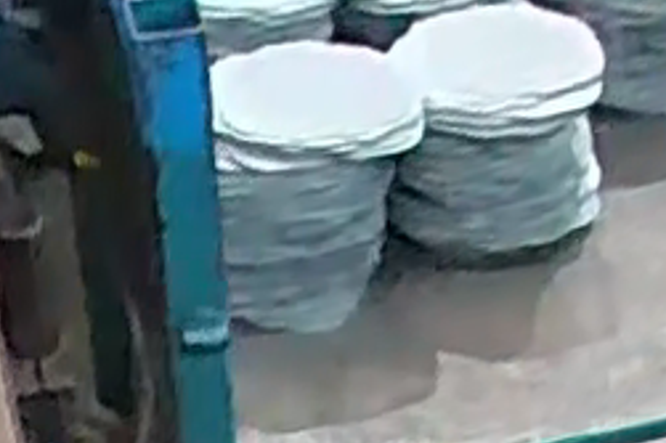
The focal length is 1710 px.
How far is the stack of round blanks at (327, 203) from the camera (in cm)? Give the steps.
Edge pixels: (315, 41), (315, 332)
Real size ≈ 21.9 cm
Size in the image = 332 - 41 = 291 px
Depth = focal length · real size / size in the image = 1710 · 21.9 / 291 = 128.7 cm
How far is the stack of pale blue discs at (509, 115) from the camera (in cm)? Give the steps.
Edge pixels: (496, 3), (496, 256)
Real size ≈ 19.4 cm
Size in the image = 256 - 3 = 253 px
Depth = focal length · real size / size in the image = 1710 · 19.4 / 253 = 131.1 cm
